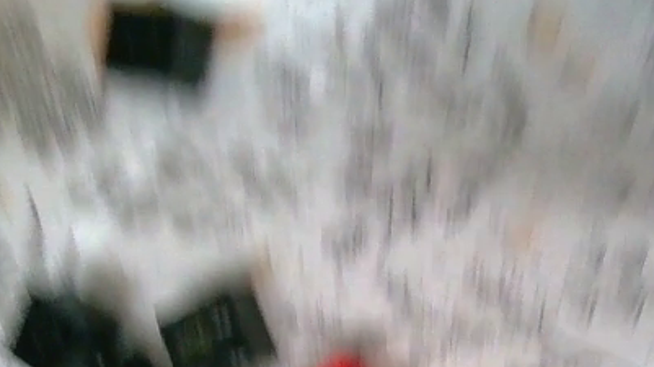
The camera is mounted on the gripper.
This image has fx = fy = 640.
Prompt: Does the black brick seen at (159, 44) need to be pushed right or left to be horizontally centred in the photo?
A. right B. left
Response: A. right

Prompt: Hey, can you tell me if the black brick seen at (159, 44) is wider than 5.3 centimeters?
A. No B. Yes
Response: A. No

